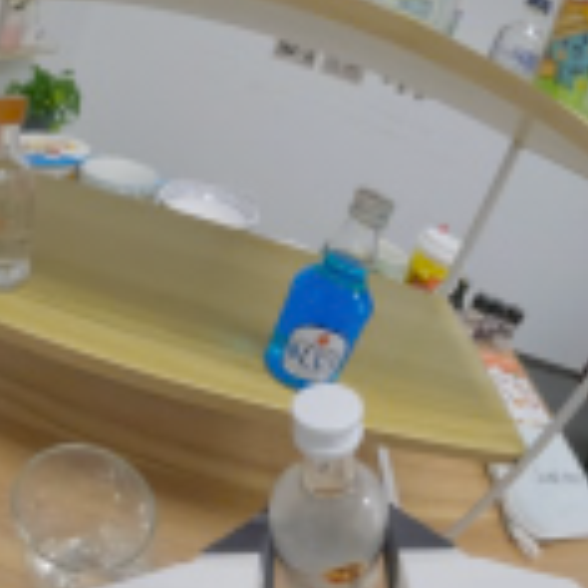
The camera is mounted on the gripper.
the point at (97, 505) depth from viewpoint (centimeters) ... 19.0
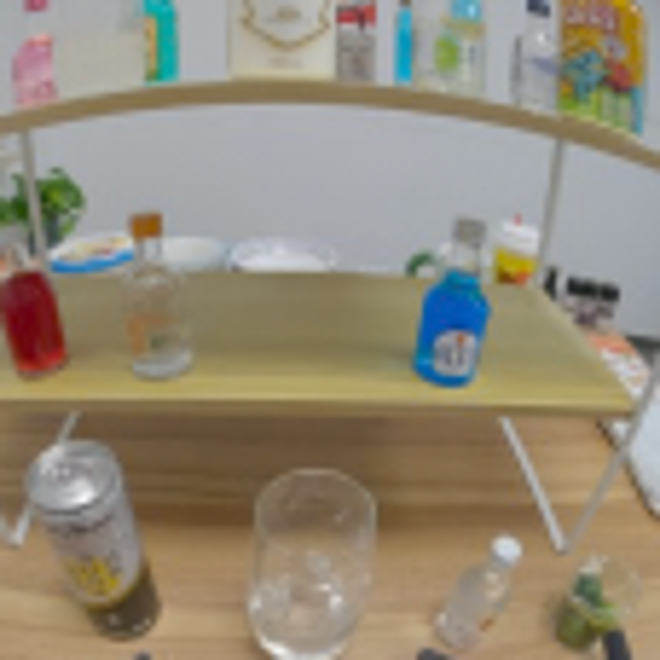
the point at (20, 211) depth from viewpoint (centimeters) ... 124.6
